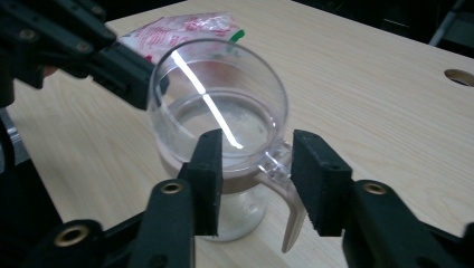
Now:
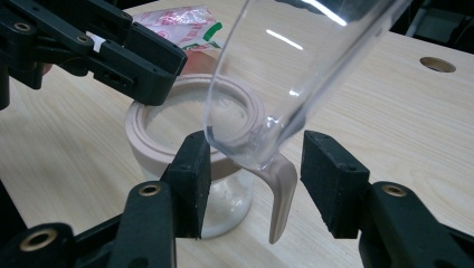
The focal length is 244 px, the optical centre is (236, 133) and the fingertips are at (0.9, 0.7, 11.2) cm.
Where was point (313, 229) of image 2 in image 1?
[325, 240]
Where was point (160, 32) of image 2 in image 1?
[185, 38]
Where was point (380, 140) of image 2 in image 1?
[397, 155]
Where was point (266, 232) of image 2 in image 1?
[279, 241]
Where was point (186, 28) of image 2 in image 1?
[209, 34]
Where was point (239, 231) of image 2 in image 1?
[253, 237]
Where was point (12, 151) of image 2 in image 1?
[48, 146]
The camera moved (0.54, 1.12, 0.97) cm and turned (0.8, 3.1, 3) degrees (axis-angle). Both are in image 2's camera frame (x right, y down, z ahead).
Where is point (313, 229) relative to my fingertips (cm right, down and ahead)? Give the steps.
Match in image 1: (325, 240)
Lens distortion: small
Without the rotation = (325, 240) rotated by (-0.8, -3.1, -3) degrees = (316, 238)
Shift in y = 238 - 229 = 9 px, too small to triangulate
Depth by eye ≈ 18.8 cm
Right of the camera = (x - centre x) · depth / focal length = (313 - 236) · 18.8 / 244 = 5.9 cm
Down from the camera = (y - centre y) · depth / focal length = (229 - 133) · 18.8 / 244 = 7.4 cm
From the fingertips = (right, down, depth) - fingertips = (5.9, 7.4, 18.8) - (0.9, 0.7, 11.2) = (5.0, 6.7, 7.6) cm
Between the fingers? no
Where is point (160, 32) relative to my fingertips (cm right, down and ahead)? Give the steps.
Match in image 1: (185, 38)
Lens distortion: small
Without the rotation = (185, 38) rotated by (-0.8, -3.1, -3) degrees = (166, 44)
Shift in y = 44 - 32 = 12 px
Pixels from centre = 44 - 133 = -89 px
Depth = (focal length · move down - pixels from centre · move ahead) / shift = (244 · 1.12 - (-89) · 0.97) / 12 = (273.28 - (-86.33)) / 12 = 359.61 / 12 = 30.0 cm
Right of the camera ≈ -9.4 cm
Down from the camera ≈ -12.5 cm
From the fingertips = (right, down, depth) - fingertips = (-9.4, -12.5, 30.0) - (0.9, 0.7, 11.2) = (-10.3, -13.2, 18.8) cm
Between the fingers? no
